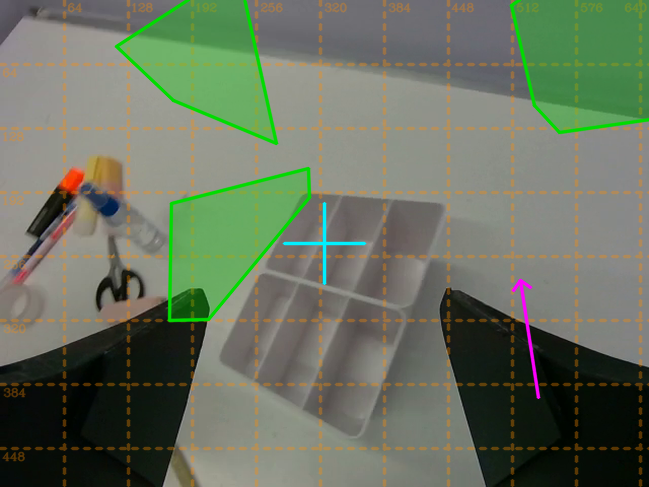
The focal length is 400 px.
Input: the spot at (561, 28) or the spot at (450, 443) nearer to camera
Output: The spot at (450, 443)
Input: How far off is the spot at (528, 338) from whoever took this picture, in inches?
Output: Around 3.6 inches
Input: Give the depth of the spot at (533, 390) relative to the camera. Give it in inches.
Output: Around 3.2 inches
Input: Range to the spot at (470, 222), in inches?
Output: Around 18.0 inches
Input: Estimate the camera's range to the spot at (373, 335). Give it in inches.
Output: Around 16.3 inches
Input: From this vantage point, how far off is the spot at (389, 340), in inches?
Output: Around 16.1 inches
